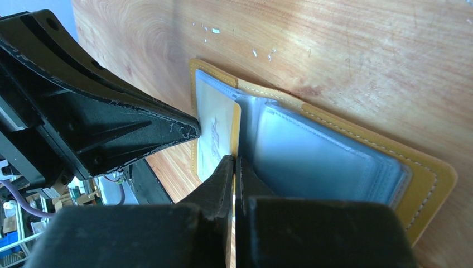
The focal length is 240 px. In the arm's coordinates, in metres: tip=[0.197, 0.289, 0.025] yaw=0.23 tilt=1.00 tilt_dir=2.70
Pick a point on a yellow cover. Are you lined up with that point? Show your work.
Yellow cover: pixel (432, 182)
Spot straight below the gripper: (243, 155)
Offset right in the picture ~ 0.098 m
Offset up in the picture ~ 0.023 m, ignoring height (the point only appears below the landing spot because of the viewpoint)
Picture right, in the arm's axes = (cos(yaw), sin(yaw)) = (cos(0.23), sin(0.23)) = (0.974, 0.228)
Picture up, in the arm's axes = (-sin(yaw), cos(yaw)) = (-0.228, 0.974)
Move = offset right * picture right + offset up * picture up = 0.098 * (0.974, 0.228) + 0.023 * (-0.228, 0.974) = (0.090, 0.045) m
Target = tip + move = (0.197, 0.289) + (0.090, 0.045) = (0.287, 0.334) m
Distance to move = sqrt(0.090**2 + 0.045**2) = 0.101 m
Lined up (within 0.02 m)? 0.101 >= 0.02, so no
